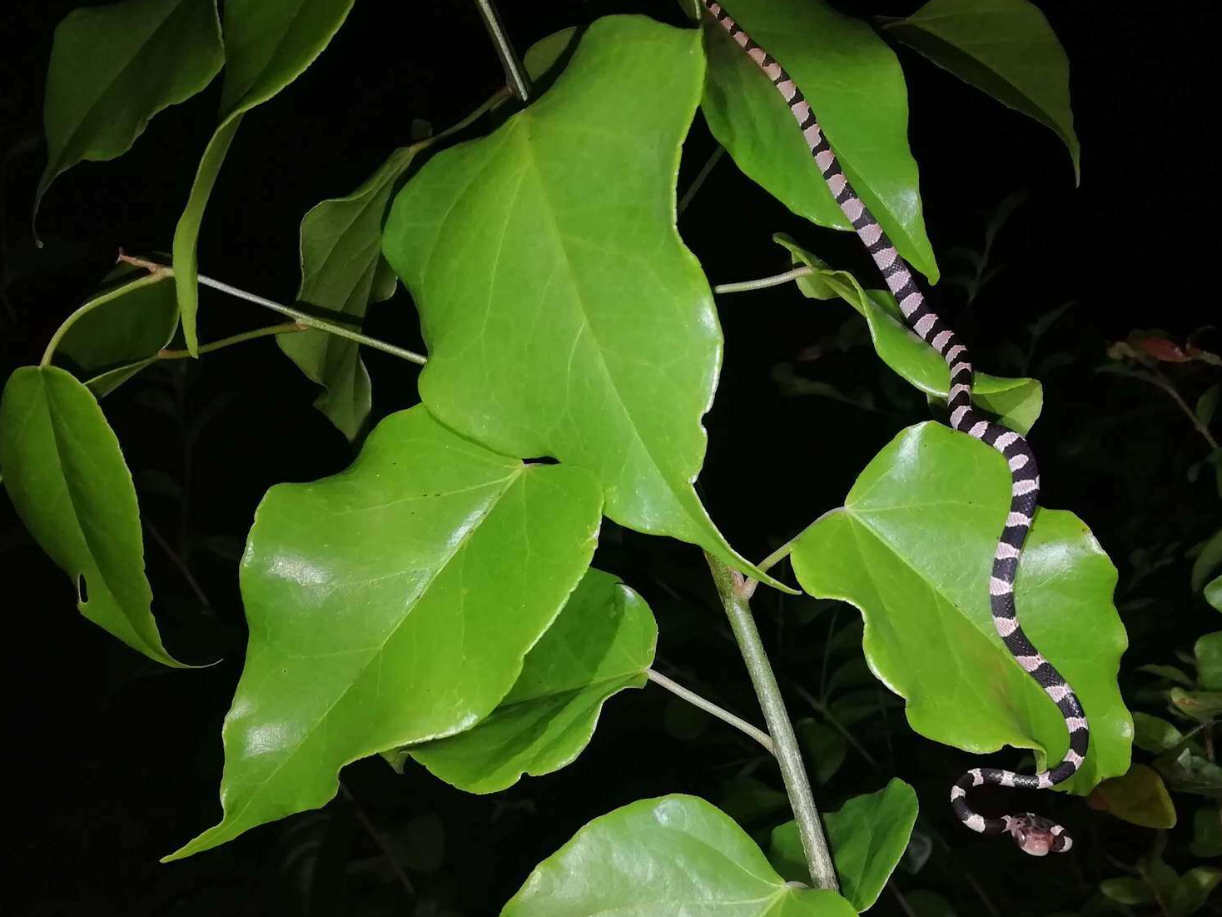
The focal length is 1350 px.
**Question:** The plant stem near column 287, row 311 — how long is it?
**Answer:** 0.072 meters

